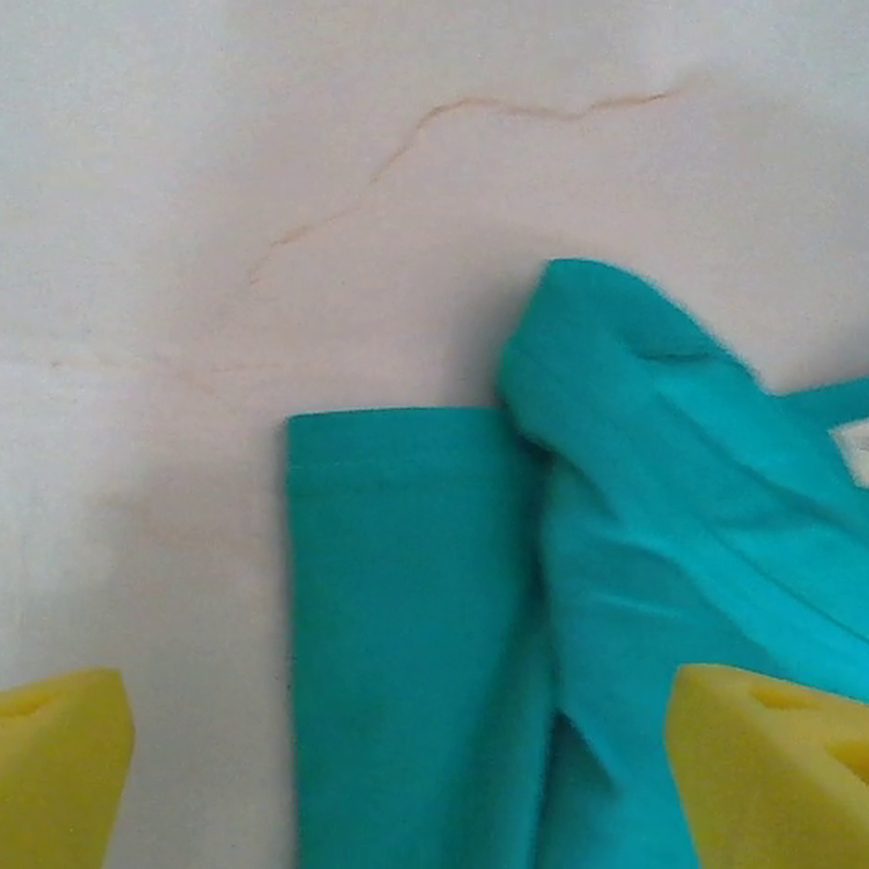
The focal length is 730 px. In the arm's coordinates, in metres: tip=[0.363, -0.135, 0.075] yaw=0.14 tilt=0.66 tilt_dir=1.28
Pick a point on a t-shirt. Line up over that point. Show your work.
T-shirt: pixel (405, 601)
Spot straight below the gripper: (313, 642)
Gap right in the image ≈ 0.019 m
Gap up in the image ≈ 0.007 m
Image right, in the arm's axes = (cos(yaw), sin(yaw)) = (cos(0.14), sin(0.14)) = (0.990, 0.140)
Image up, in the arm's axes = (-sin(yaw), cos(yaw)) = (-0.140, 0.990)
Move = gap right * image right + gap up * image up = 0.019 * (0.990, 0.140) + 0.007 * (-0.140, 0.990) = (0.018, 0.010) m
Goal = tip + move = (0.363, -0.135) + (0.018, 0.010) = (0.381, -0.125) m
Length of the move = sqrt(0.018^2 + 0.010^2) = 0.021 m
Lined up before moving (within 0.02 m)? 0.021 >= 0.02, so no
